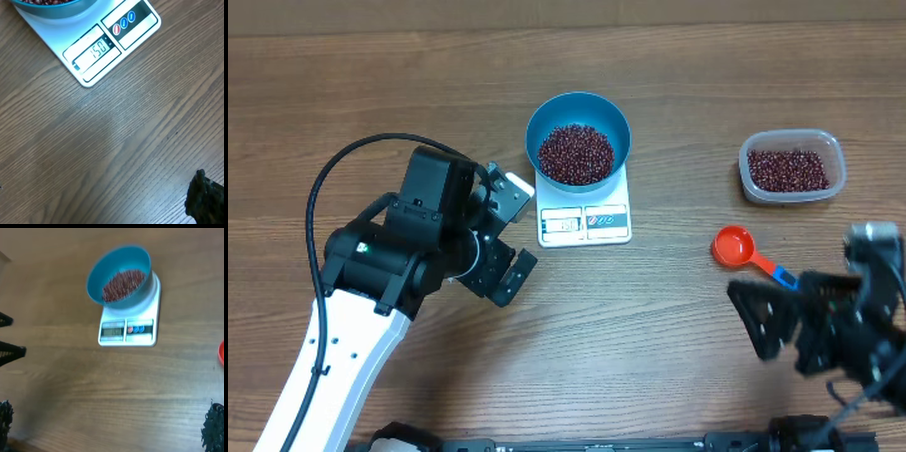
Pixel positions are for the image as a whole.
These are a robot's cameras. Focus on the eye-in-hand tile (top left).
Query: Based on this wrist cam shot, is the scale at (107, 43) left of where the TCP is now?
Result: no
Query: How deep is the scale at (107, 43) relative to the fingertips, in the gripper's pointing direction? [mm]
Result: 234 mm
